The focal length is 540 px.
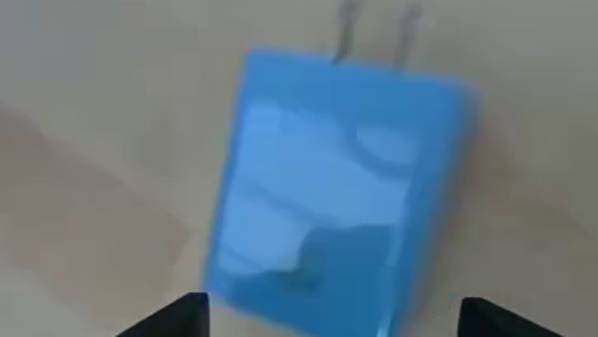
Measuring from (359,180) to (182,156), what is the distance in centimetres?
6.7

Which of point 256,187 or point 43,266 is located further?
point 43,266

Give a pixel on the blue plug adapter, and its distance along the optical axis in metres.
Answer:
[336,197], 0.103 metres

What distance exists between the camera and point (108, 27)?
163 millimetres

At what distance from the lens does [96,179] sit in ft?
0.54

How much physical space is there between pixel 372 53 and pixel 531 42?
34 mm

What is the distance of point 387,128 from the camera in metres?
0.10

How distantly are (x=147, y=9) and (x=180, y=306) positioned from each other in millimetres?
97

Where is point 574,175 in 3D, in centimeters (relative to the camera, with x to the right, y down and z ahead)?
(5.7, 0.2, 11.2)

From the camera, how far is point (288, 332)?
136mm

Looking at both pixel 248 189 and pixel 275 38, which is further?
pixel 275 38

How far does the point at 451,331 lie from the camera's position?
0.12 metres

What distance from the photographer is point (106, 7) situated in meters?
0.16

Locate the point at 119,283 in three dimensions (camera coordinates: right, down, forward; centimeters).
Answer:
(-5.5, 3.5, 15.9)

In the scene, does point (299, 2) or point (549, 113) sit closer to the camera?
point (549, 113)

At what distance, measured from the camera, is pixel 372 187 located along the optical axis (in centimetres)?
10.0

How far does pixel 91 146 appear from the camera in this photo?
0.540ft

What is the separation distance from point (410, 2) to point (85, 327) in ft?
0.44
